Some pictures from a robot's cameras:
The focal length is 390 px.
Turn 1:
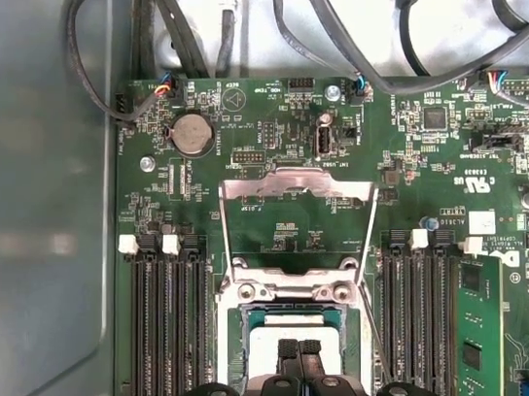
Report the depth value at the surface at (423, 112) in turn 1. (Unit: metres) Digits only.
0.193
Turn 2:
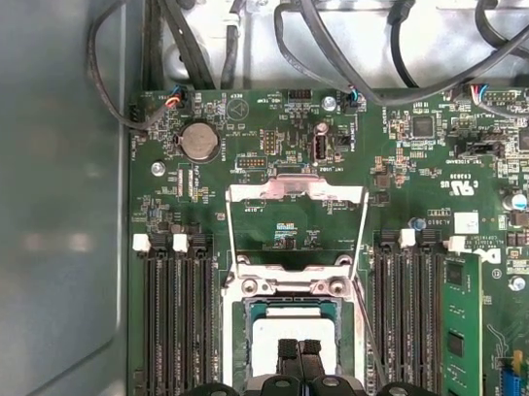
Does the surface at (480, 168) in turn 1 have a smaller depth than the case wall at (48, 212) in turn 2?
No.
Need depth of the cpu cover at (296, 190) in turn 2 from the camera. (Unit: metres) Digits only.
0.205
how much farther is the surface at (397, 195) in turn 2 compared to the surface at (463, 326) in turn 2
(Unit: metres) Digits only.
0.029
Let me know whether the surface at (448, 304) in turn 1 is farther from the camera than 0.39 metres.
No.
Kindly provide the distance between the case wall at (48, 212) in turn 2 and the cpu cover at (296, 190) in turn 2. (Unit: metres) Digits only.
0.115
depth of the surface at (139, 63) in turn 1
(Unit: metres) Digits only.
0.217
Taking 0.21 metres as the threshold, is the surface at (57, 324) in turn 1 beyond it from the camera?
No.
